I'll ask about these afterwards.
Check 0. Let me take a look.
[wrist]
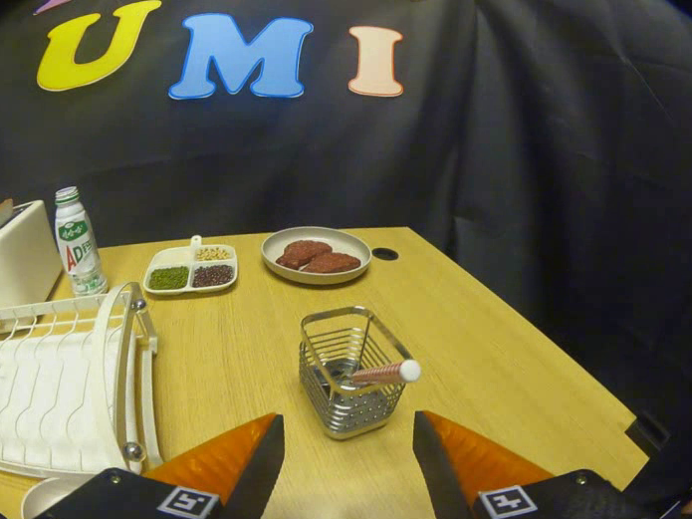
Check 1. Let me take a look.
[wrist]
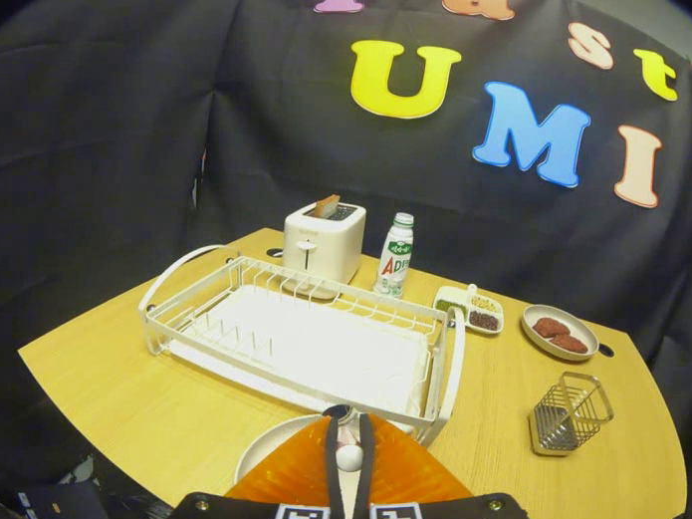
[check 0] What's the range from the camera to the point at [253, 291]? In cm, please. 50.9 centimetres
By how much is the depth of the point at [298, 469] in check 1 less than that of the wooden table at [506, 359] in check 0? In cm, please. 29.2 centimetres
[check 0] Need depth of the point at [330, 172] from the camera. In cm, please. 87.9 centimetres
